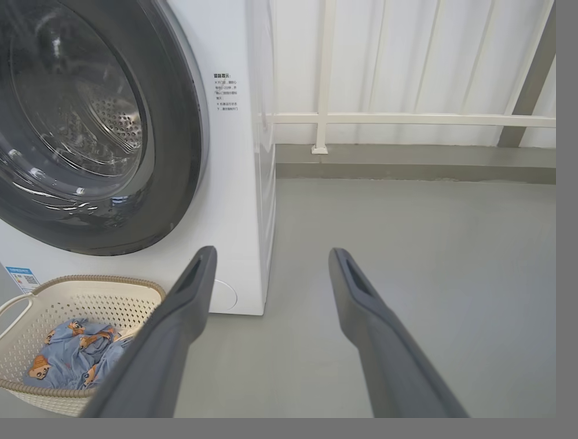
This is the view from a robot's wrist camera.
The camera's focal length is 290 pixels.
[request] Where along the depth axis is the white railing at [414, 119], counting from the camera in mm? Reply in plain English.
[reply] 1206 millimetres.
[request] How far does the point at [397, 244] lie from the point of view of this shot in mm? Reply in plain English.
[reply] I'd estimate 848 millimetres.
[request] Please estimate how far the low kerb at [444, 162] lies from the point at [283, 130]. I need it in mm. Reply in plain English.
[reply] 687 millimetres or so.
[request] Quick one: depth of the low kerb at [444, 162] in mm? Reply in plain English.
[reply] 1200 millimetres.
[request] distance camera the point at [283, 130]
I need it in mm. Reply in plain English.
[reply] Somewhere near 1302 millimetres.
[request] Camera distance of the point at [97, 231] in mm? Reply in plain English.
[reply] Its depth is about 467 millimetres.
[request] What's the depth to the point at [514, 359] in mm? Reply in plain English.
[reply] The depth is 548 millimetres.
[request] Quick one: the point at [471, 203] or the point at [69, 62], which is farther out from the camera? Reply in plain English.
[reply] The point at [471, 203] is further.
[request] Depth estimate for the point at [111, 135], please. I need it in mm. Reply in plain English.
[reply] 462 millimetres from the camera.
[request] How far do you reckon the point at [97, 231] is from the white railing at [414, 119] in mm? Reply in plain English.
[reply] About 1210 millimetres apart.
